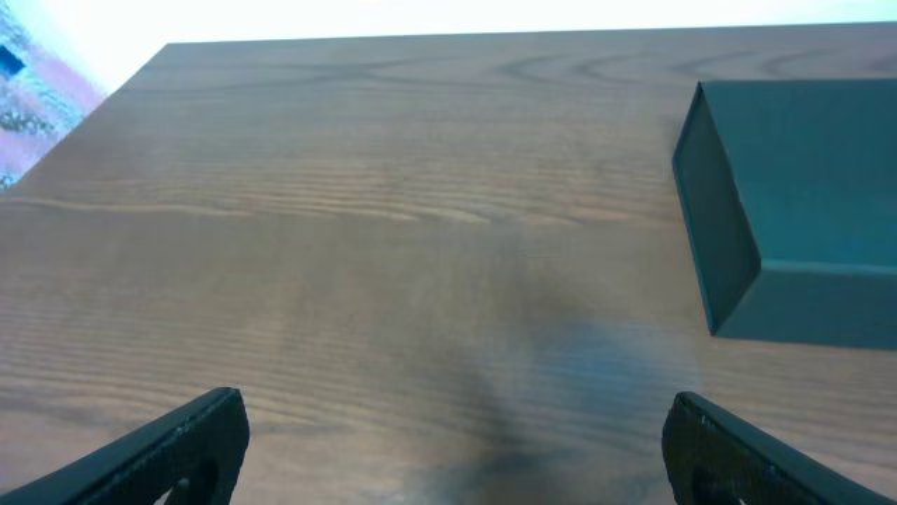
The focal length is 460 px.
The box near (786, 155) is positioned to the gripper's right.
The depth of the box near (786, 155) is 0.292 m.
